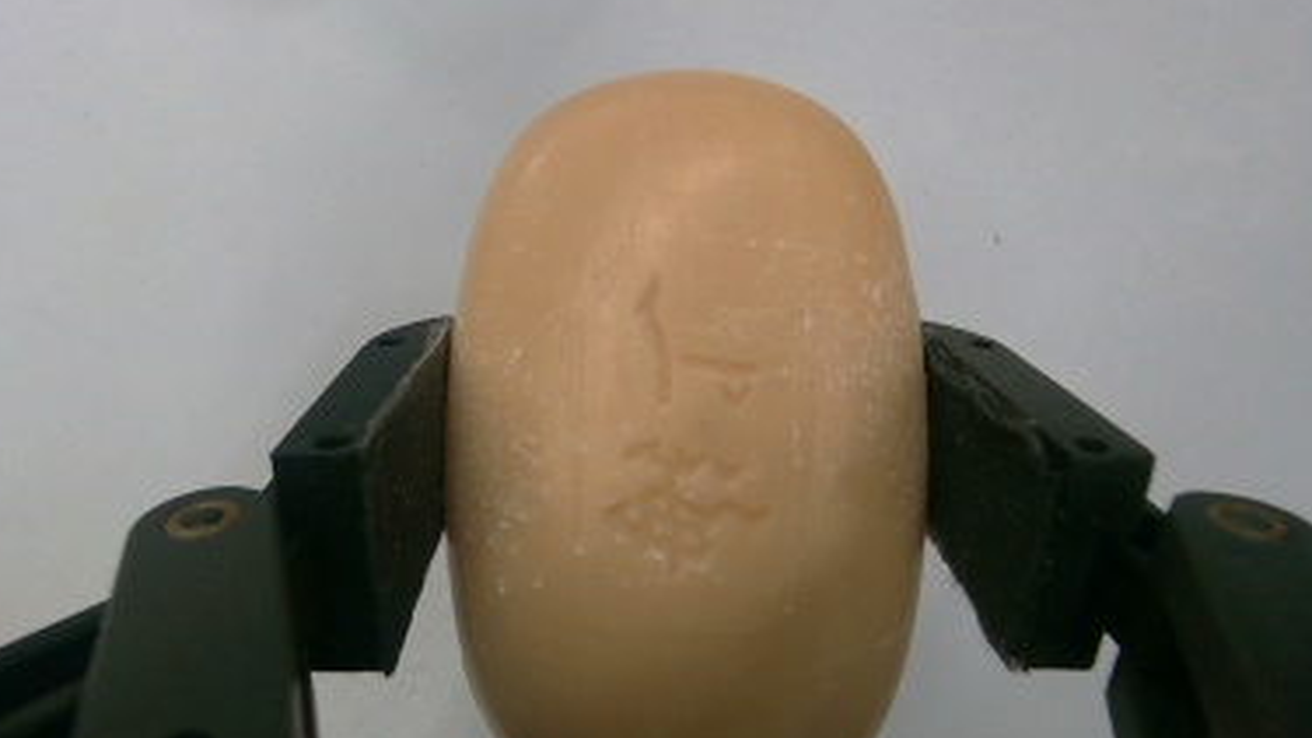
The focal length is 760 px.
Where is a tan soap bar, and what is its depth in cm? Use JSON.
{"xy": [687, 463], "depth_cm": 8.2}
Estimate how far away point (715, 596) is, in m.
0.081
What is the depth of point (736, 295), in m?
0.086
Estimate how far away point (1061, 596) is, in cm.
7.6
